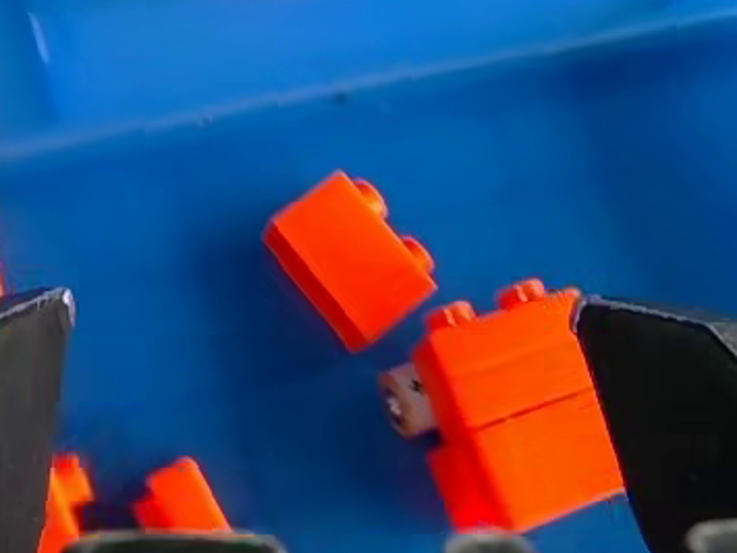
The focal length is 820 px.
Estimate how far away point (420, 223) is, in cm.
17.8
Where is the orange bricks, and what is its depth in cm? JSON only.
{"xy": [345, 254], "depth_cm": 15.5}
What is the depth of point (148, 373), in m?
0.163
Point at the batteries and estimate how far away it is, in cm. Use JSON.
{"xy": [401, 402], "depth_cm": 16.0}
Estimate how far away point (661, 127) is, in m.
0.191
